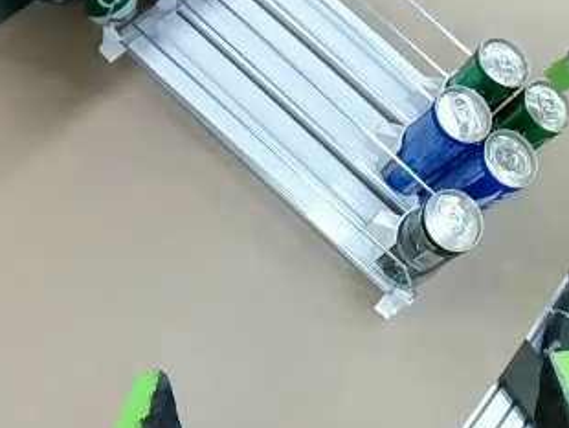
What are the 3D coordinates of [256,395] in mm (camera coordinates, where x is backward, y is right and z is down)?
(-564, -25, 158)

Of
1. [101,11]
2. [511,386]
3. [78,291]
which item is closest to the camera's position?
[78,291]

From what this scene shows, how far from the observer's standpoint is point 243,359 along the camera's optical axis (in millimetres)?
570

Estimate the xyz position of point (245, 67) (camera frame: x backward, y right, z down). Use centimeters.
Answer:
(-64.9, -4.0, -14.5)

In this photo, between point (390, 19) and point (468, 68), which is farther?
point (390, 19)

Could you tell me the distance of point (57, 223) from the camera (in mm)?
567

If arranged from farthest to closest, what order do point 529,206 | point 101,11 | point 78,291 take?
point 529,206 > point 101,11 > point 78,291

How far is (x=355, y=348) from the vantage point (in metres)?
0.60

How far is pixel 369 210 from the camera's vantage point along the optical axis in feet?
2.08

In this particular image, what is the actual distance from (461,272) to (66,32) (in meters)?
0.46

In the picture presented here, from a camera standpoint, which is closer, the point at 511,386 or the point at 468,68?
the point at 468,68

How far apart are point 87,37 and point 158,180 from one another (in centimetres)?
16.6

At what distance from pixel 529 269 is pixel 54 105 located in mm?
505

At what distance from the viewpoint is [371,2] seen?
28.25 inches

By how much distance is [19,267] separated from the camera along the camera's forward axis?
54.8 centimetres

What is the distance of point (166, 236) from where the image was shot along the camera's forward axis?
0.59 metres

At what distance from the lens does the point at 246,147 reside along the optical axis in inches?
24.51

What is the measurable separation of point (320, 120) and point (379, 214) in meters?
0.11

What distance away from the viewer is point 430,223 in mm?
513

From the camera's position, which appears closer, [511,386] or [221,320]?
[221,320]

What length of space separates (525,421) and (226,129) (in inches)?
20.03

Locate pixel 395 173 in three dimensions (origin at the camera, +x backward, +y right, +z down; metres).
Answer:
(-0.628, 0.106, -0.038)

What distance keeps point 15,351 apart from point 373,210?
0.35 metres
